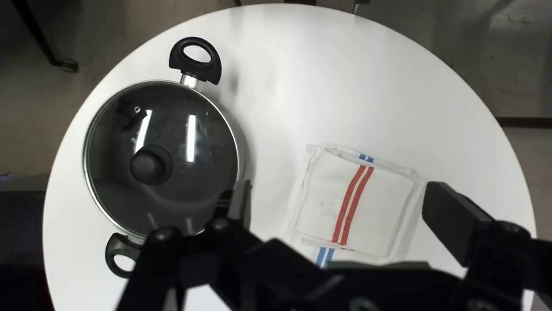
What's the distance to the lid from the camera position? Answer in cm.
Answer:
58.3
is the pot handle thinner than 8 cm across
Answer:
yes
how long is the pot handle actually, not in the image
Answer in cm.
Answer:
7.6
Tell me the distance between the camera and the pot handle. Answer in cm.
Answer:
45.2
